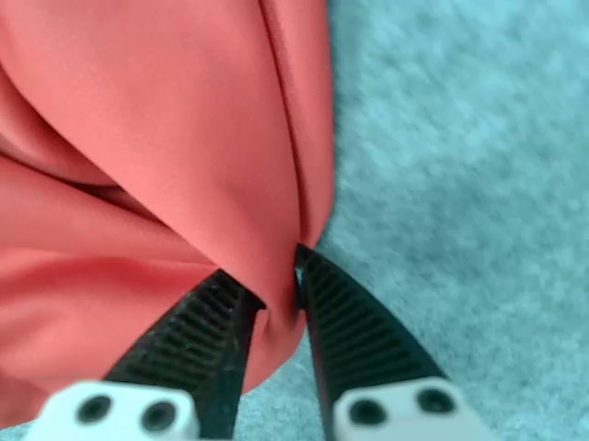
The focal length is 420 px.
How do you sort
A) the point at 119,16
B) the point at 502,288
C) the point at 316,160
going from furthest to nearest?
the point at 502,288 → the point at 316,160 → the point at 119,16

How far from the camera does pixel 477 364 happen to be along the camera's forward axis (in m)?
0.162

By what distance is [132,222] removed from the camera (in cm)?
13.1

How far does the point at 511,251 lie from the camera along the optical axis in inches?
5.39

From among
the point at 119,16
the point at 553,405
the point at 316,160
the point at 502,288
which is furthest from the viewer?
the point at 553,405

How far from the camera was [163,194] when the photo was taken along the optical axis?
10.9 centimetres

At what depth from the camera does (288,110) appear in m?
0.114

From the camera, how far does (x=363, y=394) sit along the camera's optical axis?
0.250ft

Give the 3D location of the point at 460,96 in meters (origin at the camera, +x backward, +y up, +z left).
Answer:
(-0.115, 0.032, -0.047)

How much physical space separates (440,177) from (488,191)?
1.5 centimetres

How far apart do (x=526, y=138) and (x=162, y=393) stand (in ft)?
0.371

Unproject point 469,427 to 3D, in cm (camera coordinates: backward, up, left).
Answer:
(-7.0, -3.6, -3.0)

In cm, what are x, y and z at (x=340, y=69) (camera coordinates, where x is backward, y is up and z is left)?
(-11.4, 4.0, -1.4)

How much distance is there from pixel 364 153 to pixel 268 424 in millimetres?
137

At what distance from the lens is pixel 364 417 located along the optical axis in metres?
0.074

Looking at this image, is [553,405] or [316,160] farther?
[553,405]

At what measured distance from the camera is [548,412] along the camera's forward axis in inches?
6.80

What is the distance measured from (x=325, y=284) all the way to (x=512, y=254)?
6.8 centimetres

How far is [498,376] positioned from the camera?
16.4 cm

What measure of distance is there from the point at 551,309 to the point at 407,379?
0.096 metres

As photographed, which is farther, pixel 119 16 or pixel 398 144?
pixel 398 144

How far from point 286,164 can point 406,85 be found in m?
0.039

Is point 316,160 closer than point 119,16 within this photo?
No
